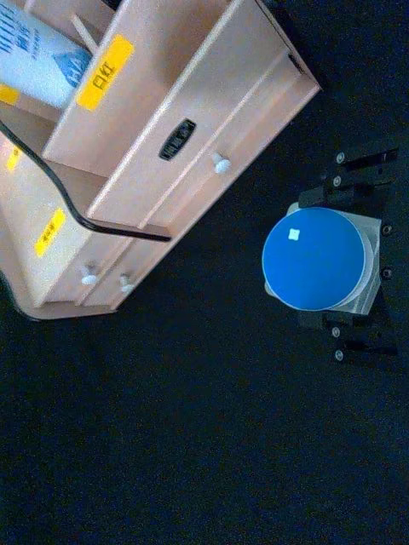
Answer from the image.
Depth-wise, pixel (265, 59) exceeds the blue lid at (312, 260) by four centimetres.
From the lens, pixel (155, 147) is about twenty-one centimetres away.
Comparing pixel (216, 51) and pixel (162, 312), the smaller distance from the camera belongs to pixel (216, 51).
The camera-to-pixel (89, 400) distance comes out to thirty-eight centimetres.
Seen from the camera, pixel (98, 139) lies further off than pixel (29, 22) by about five centimetres.
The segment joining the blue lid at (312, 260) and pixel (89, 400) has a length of thirty-two centimetres.
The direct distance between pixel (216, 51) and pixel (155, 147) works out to six centimetres.
